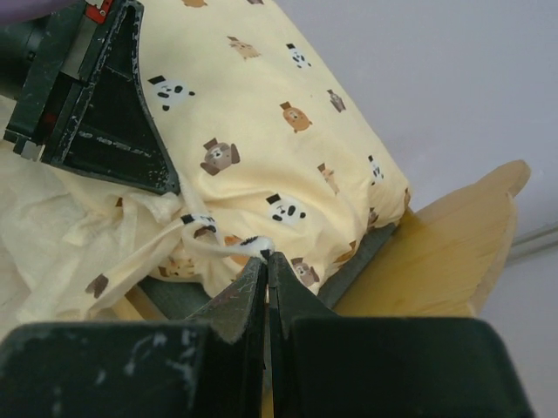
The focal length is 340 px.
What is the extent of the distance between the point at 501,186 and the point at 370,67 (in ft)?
0.860

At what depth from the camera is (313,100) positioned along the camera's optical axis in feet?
1.082

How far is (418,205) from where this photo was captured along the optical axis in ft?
2.077

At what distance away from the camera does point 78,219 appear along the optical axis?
247 mm

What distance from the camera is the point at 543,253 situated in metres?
0.558

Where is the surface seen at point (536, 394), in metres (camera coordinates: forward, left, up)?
(0.439, -0.334, -0.237)

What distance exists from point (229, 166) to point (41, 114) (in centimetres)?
12.3

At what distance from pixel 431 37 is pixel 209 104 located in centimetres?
34.4

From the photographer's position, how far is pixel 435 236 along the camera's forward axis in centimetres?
35.5

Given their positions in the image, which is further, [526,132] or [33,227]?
[526,132]

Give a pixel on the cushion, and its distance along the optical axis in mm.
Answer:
[261, 104], 282 mm

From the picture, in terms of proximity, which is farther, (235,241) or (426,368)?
(235,241)

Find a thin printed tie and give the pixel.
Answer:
(222,249)

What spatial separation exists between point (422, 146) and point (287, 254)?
0.388 meters

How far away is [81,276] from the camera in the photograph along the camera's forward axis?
22.6 centimetres

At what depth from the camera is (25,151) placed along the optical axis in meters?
0.163

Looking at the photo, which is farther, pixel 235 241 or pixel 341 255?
pixel 341 255

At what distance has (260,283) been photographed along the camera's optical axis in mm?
106

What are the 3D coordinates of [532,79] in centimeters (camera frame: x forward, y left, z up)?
(42.8, -32.1, 16.8)
